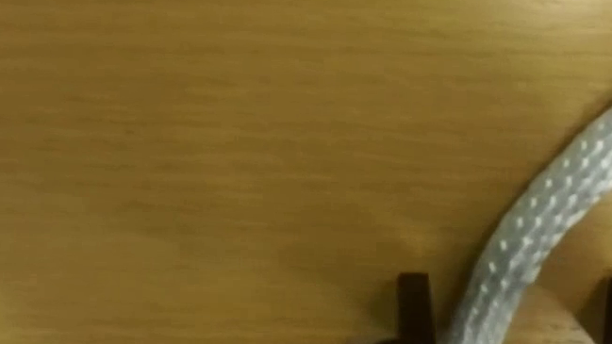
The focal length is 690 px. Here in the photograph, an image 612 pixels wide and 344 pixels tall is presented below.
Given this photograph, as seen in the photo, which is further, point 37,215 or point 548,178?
point 37,215

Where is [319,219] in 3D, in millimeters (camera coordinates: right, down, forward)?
(3, 12, 170)

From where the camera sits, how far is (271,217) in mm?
172

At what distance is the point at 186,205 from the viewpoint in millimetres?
175

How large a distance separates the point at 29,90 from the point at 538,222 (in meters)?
0.124

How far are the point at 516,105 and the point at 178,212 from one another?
0.086m

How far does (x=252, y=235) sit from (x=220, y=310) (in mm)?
22

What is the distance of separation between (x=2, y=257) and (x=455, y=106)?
0.119 m

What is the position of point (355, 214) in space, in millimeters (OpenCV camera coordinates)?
(12, 10, 168)

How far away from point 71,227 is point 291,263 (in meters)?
0.055

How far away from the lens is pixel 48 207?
7.09 inches

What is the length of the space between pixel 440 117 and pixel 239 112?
0.156 ft

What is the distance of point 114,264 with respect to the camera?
18.0cm

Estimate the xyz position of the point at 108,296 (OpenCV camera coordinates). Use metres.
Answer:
(-0.050, 0.032, 0.182)

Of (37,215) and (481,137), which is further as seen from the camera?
(37,215)

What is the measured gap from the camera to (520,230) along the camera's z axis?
0.156 meters

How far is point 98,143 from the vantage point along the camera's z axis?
17.5cm

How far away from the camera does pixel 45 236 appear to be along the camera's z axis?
0.182 m

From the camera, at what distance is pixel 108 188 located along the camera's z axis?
0.177 meters

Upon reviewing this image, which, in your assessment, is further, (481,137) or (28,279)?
(28,279)

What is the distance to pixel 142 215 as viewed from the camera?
177 mm
